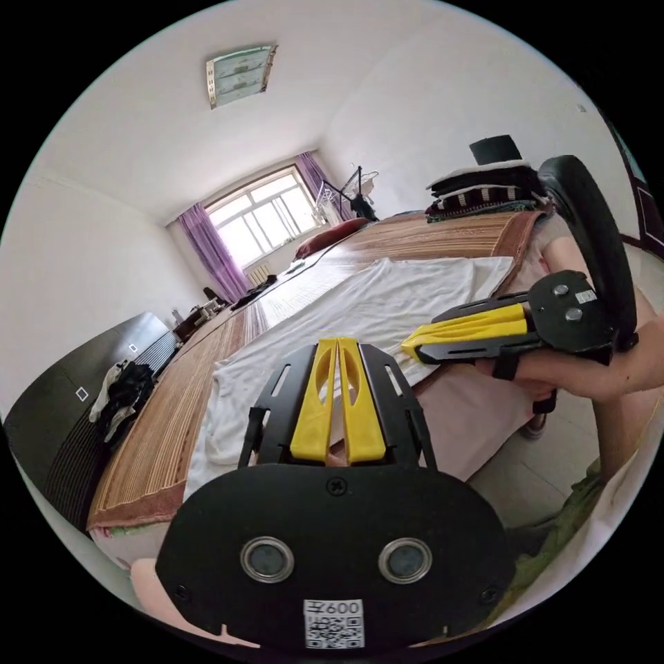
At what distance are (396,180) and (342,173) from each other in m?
1.572

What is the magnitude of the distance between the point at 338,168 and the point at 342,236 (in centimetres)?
337.1

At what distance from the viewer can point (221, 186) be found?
313.8cm

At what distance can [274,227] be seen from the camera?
13.710 ft

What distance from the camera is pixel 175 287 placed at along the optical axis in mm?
2786

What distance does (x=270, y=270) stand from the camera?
14.286ft

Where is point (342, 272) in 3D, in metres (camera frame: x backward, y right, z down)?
(-0.778, 0.025, -0.270)

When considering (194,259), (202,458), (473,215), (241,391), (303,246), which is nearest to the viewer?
(202,458)

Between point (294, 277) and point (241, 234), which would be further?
point (241, 234)

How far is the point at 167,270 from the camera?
2.671 metres

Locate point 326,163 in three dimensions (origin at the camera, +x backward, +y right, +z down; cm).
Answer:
(-362.3, -23.4, -421.5)

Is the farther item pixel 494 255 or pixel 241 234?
pixel 241 234

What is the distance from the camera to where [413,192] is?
103.47 inches

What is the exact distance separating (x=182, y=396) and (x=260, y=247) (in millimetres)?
4572

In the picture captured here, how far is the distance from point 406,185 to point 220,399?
3836mm

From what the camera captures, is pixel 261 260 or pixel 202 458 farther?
pixel 261 260

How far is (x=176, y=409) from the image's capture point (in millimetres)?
490

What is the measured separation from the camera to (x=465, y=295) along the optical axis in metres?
0.279

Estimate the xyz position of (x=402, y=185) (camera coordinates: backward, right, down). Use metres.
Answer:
(-2.691, 1.159, -2.654)

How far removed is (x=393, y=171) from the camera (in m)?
2.590

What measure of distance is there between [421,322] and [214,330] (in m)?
1.367

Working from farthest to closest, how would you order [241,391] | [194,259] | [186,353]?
[194,259], [186,353], [241,391]

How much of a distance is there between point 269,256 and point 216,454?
4768 mm
